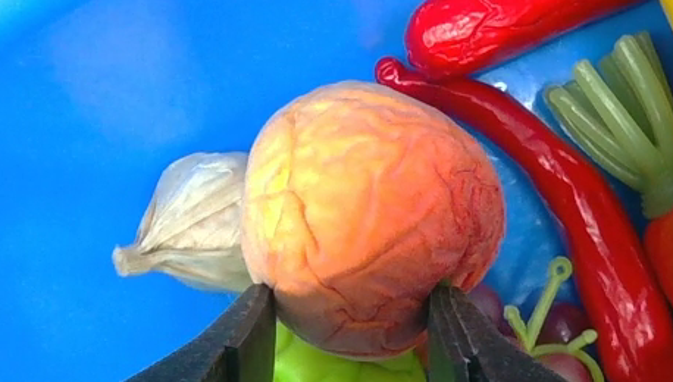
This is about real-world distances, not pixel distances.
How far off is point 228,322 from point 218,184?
0.278 feet

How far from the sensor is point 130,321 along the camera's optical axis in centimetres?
19.1

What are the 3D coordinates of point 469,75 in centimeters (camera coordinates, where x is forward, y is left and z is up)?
(20.4, -4.3, 3.7)

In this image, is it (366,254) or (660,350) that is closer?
(366,254)

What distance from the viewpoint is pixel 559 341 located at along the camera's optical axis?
0.192 meters

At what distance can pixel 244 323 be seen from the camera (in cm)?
11.4

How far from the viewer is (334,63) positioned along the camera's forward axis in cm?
20.8

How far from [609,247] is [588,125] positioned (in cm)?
3.7

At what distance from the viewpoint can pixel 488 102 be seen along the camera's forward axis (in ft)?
0.652

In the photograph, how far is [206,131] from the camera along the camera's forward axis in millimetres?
204

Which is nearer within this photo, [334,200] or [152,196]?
[334,200]

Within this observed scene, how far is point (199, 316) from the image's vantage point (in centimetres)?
21.0

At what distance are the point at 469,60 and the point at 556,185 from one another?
47 mm

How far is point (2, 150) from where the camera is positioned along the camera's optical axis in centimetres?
14.6

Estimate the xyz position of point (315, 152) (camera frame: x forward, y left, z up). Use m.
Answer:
(0.135, 0.004, 0.008)

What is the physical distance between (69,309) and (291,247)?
79mm
